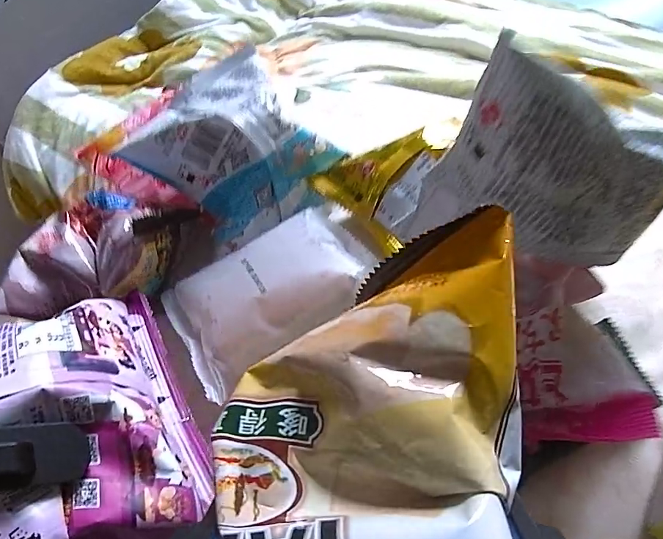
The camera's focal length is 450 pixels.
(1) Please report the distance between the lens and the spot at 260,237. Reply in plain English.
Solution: About 23.1 centimeters from the camera.
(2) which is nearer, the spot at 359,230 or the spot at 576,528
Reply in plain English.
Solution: The closer one is the spot at 576,528.
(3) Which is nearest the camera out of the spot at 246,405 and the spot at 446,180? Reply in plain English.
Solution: Should be the spot at 246,405.
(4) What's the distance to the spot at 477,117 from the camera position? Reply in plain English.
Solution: 13.5 centimeters or so.
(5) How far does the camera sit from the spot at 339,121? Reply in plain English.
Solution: That's 34.5 centimeters.
